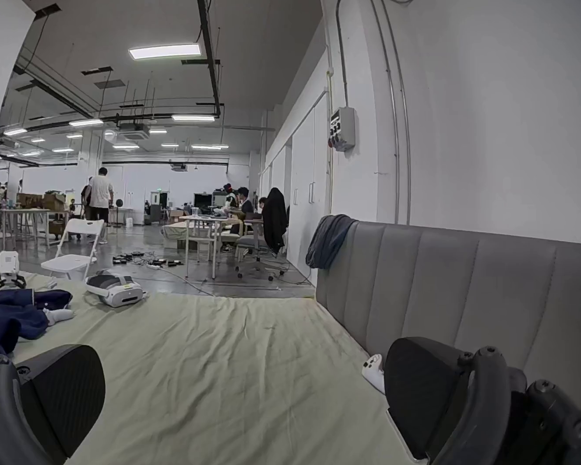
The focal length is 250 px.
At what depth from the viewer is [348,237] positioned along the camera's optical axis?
86.0 cm

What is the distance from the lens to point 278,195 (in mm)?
3161

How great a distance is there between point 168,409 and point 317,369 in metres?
0.37

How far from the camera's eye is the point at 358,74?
1.93m

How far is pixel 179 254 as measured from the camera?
13.632 ft

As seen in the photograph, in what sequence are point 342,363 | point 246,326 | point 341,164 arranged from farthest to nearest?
point 341,164 > point 246,326 > point 342,363

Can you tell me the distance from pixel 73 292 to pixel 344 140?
2.21m

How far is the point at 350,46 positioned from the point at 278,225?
7.140 feet

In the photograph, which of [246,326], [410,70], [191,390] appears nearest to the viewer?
[191,390]

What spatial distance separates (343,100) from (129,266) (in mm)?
3391

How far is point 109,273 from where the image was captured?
0.82m

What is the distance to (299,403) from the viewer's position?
44.7 centimetres

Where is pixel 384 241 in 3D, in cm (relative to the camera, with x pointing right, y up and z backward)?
(25.7, -2.4, -65.9)

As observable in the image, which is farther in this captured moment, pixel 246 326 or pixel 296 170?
pixel 296 170

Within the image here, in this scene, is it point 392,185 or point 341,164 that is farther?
point 341,164

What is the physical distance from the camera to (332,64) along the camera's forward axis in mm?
2461

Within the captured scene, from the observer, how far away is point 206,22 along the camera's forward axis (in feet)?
8.78

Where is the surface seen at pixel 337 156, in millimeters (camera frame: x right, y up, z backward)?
(501, 767, -2488)

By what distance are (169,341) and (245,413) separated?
33.7 cm

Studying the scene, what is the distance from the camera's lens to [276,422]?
0.38 metres

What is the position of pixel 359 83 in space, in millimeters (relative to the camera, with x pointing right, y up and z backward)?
(666, 1293, -1921)

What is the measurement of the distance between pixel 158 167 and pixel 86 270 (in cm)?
512.0

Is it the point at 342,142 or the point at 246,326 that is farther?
the point at 342,142
